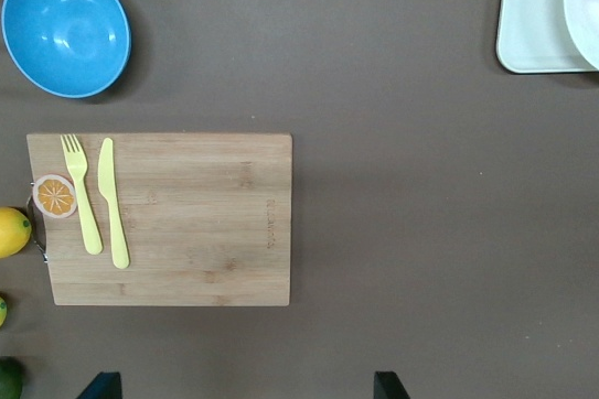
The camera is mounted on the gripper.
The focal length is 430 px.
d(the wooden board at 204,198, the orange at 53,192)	8 in.
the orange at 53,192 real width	2 in.
